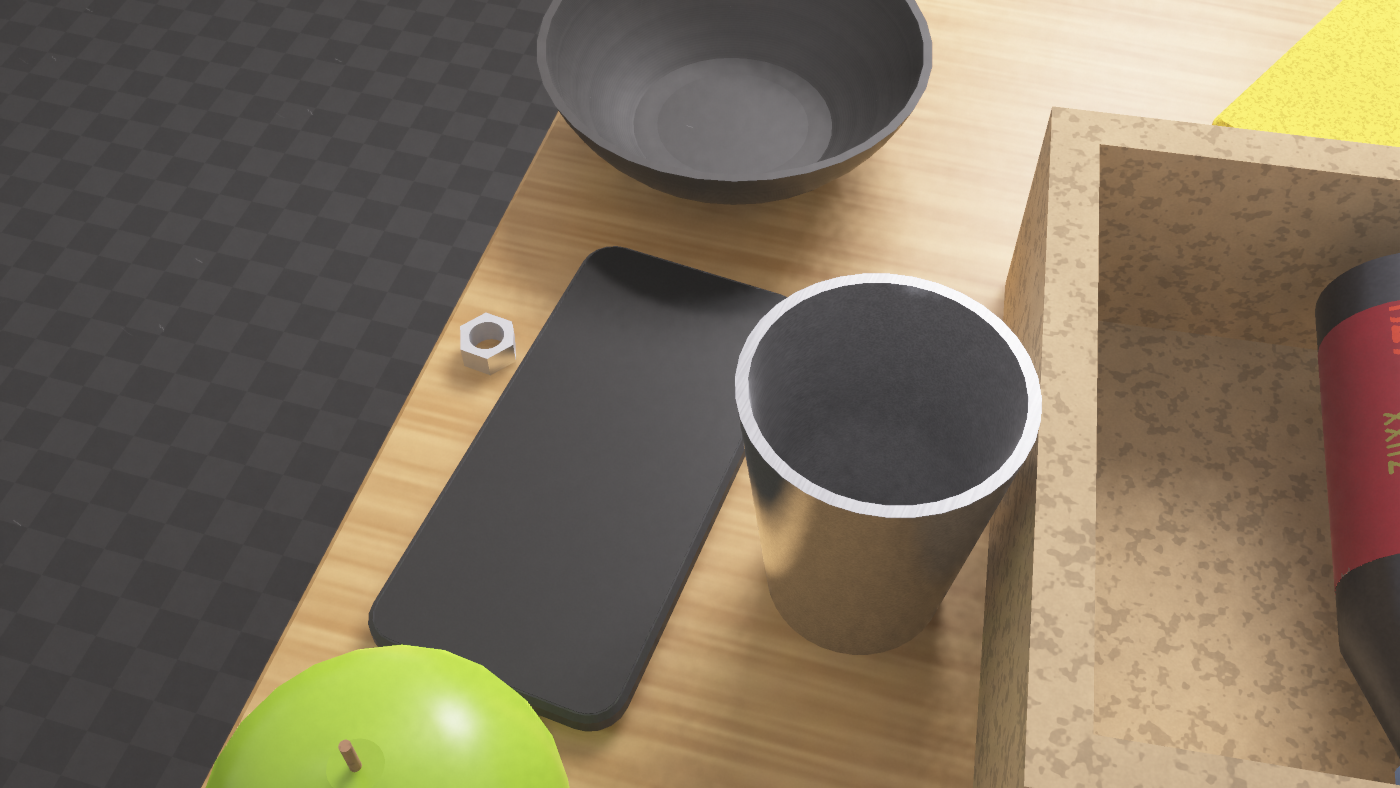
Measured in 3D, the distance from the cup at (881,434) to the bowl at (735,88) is 18.0cm.
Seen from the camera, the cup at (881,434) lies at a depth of 37.0cm.
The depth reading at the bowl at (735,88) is 49.7cm.
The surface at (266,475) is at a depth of 133.0cm.
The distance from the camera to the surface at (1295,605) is 37.2cm.
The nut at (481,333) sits 42.9cm from the camera.
